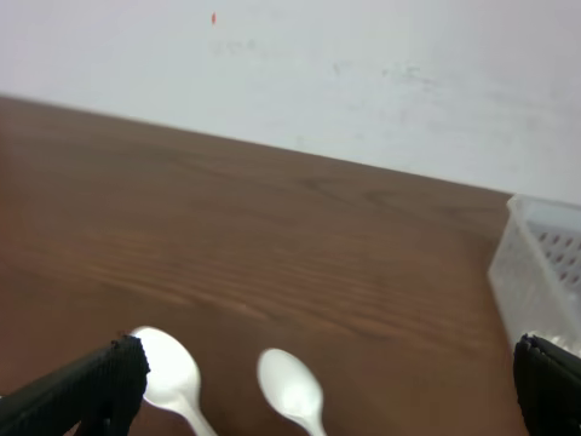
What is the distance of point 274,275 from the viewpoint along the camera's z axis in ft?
1.217

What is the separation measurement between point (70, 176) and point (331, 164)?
0.341 metres

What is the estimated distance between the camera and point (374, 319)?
338 mm

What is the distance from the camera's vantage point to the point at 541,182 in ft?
1.900

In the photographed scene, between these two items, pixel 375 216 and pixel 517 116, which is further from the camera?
pixel 517 116

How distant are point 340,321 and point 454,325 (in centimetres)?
10.7

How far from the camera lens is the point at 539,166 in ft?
1.861

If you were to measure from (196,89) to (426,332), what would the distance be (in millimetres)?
472

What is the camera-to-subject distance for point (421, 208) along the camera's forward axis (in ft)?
1.716

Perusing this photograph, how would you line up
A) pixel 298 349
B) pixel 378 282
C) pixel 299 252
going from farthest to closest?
pixel 299 252
pixel 378 282
pixel 298 349

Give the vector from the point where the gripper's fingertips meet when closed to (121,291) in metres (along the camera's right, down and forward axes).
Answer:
(-0.144, 0.026, 0.238)

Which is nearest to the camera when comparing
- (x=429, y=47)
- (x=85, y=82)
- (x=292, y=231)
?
(x=292, y=231)

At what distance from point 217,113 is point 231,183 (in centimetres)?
15.9

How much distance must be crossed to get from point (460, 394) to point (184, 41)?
548mm

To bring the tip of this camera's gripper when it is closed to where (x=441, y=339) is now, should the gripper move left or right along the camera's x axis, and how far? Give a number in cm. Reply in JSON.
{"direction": "right", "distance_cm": 12.2}

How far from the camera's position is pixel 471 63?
509 millimetres

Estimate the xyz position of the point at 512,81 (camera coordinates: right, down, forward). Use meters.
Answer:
(0.305, -0.187, 0.511)

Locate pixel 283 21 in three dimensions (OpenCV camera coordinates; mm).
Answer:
(-8, -263, 527)

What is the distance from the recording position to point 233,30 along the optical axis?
546 mm

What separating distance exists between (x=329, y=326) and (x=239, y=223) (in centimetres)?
16.5

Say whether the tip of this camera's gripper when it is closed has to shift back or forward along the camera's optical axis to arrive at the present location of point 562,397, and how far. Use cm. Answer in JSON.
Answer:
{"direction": "back", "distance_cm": 2.3}

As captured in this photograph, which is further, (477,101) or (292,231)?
(477,101)

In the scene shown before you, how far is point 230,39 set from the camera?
1.813 ft

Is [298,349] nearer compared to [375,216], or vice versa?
[298,349]

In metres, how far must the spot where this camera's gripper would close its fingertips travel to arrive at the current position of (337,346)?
0.225

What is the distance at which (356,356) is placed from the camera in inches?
11.87

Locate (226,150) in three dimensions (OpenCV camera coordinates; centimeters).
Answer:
(-9.2, -9.9, 59.3)
